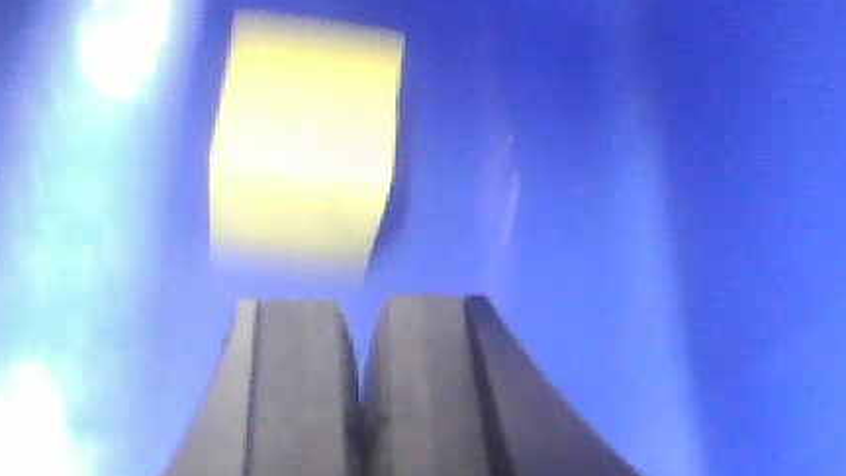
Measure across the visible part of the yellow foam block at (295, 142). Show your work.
Physical size ≈ 6.0 cm
Edge pixels: (214, 131), (396, 157)
Apparent size = √((396 - 214)² + (157 - 131)²) = 184 px
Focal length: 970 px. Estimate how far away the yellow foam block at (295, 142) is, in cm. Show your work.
Depth = focal length · physical size / apparent size = 970 · 6.0 / 184 = 31.6 cm
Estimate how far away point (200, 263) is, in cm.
34.3
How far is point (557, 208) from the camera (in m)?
0.375
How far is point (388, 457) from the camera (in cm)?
8.1
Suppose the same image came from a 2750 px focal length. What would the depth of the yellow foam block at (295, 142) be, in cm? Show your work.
Depth = focal length · physical size / apparent size = 2750 · 6.0 / 184 = 89.7 cm
